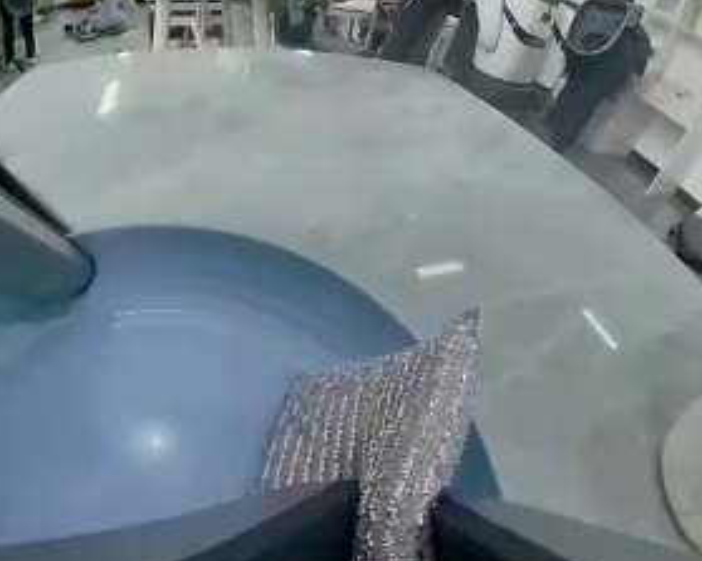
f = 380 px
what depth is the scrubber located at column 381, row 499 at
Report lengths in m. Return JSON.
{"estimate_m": 0.088}
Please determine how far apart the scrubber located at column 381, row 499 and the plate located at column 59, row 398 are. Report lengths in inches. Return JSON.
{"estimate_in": 5.4}
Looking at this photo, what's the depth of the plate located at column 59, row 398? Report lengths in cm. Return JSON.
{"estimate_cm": 13.4}
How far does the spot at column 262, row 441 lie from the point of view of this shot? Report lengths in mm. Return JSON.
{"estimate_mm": 139}
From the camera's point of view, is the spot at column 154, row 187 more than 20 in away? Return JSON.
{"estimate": false}
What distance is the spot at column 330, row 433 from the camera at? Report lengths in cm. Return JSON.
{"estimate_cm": 12.4}
